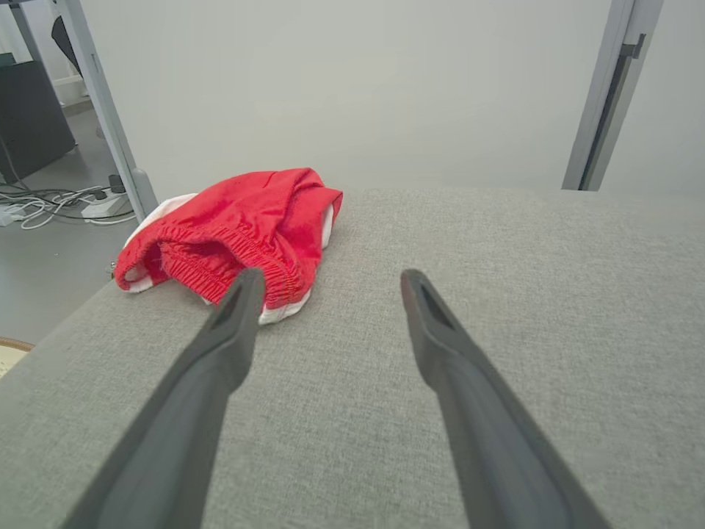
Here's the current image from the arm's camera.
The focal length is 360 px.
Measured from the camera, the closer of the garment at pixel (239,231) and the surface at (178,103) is the garment at pixel (239,231).
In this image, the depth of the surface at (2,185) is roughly 145.9 cm.
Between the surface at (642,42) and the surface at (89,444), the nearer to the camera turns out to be the surface at (89,444).
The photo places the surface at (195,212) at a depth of 28.2 cm.
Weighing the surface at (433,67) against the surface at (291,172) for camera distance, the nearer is the surface at (291,172).
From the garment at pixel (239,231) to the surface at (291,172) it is 9.5 cm.
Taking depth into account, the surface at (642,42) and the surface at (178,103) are 86.8 cm apart.
